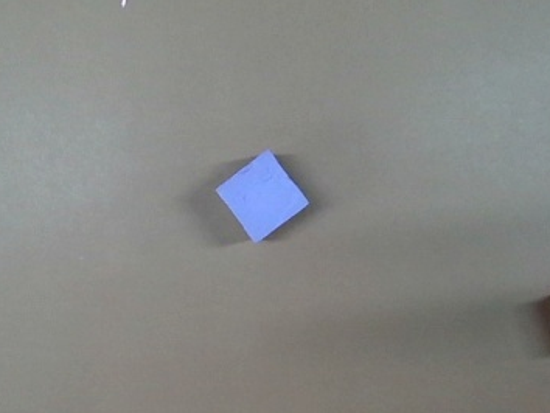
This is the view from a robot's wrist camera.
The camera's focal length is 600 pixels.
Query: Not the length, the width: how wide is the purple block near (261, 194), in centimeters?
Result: Best guess: 5.5 cm.
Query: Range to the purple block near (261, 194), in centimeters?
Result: About 52.9 cm.
